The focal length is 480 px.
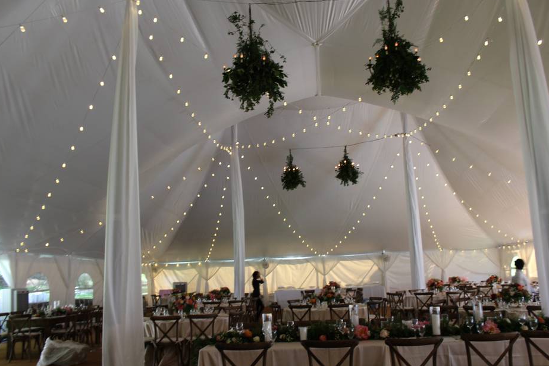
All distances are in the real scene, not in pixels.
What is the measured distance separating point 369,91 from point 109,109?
215 inches

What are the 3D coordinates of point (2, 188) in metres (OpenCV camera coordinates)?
(-4.31, 0.08, 7.66)

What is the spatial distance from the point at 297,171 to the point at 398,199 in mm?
4331

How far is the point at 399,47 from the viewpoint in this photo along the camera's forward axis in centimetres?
610

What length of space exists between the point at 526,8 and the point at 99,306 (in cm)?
1050

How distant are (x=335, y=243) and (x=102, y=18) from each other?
1267 cm

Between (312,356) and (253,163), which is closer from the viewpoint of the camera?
(312,356)

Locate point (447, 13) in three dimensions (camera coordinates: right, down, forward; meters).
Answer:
(2.71, -2.65, 7.49)

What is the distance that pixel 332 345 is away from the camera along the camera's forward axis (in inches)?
154

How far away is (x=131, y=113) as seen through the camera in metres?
5.01

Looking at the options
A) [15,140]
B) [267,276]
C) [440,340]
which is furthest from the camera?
[267,276]

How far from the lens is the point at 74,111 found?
7211mm

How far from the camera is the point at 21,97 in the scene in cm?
632

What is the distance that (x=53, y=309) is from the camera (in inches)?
393

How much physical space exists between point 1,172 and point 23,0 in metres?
2.97

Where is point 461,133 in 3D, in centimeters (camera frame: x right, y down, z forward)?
(475, -125, 1214)

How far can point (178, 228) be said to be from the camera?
16.3 metres

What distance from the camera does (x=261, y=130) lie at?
14090mm

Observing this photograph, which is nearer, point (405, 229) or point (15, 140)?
point (15, 140)

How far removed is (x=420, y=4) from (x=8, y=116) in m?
6.27

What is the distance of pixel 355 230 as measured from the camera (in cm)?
1668

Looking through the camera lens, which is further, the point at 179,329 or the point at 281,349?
the point at 179,329

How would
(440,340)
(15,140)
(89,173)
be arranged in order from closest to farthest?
1. (440,340)
2. (15,140)
3. (89,173)
